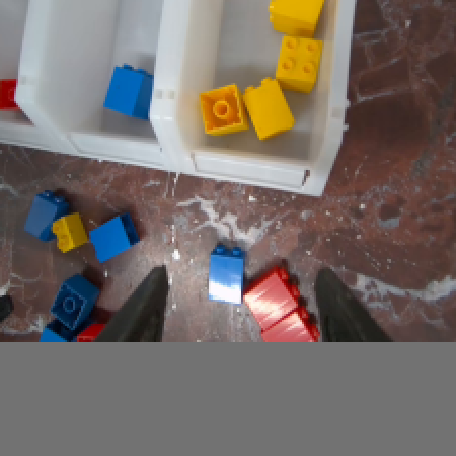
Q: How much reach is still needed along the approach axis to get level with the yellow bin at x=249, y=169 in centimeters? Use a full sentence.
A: In the pointing direction, the distance still to close between the jaws and the yellow bin at x=249, y=169 is 10.4 cm.
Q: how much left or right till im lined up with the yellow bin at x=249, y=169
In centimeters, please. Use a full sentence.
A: Measured left/right from the fingertips, the yellow bin at x=249, y=169 sits 0.6 cm right.
